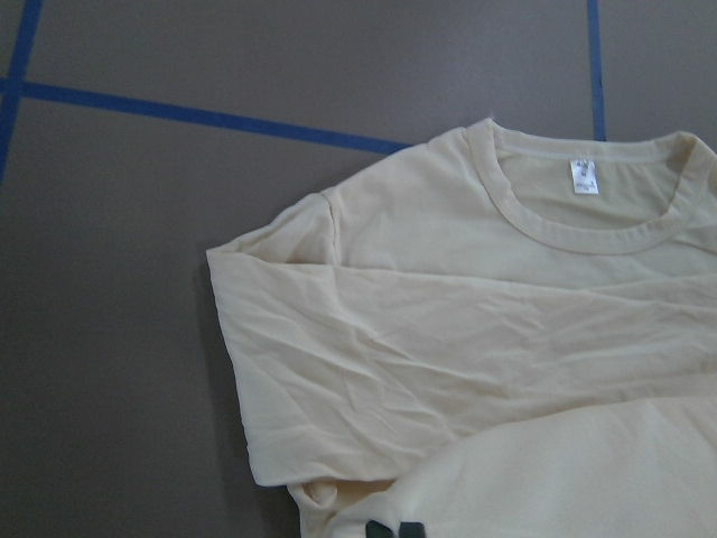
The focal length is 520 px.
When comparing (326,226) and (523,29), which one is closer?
(326,226)

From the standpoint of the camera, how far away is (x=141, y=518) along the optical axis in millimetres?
285

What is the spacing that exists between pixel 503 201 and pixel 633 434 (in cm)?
16.5

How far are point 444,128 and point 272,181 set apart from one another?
0.129 metres

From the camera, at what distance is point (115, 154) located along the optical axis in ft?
1.049

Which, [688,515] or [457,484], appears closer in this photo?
[457,484]

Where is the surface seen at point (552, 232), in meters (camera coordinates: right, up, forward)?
(0.131, 0.027, 0.352)

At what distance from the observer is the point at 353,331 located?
324 mm

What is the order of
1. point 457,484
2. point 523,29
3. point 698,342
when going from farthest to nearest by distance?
point 523,29 → point 698,342 → point 457,484

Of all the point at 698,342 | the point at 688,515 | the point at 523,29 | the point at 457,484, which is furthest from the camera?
the point at 523,29

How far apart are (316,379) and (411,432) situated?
2.57 inches

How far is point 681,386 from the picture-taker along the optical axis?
1.172ft

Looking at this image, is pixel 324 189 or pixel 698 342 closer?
pixel 324 189

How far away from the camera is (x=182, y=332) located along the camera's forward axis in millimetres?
310

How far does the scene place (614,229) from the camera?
0.369m

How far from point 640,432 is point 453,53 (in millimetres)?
287

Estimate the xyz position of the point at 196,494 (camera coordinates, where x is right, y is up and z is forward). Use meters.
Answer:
(-0.091, -0.125, 0.293)

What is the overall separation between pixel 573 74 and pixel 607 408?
249 mm

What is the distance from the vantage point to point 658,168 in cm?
39.1

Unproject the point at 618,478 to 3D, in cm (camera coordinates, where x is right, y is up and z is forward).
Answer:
(15.1, -12.0, 30.2)

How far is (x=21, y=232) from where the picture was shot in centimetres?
30.1

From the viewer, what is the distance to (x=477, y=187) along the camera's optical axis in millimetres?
345

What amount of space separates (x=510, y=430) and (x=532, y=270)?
0.108 m
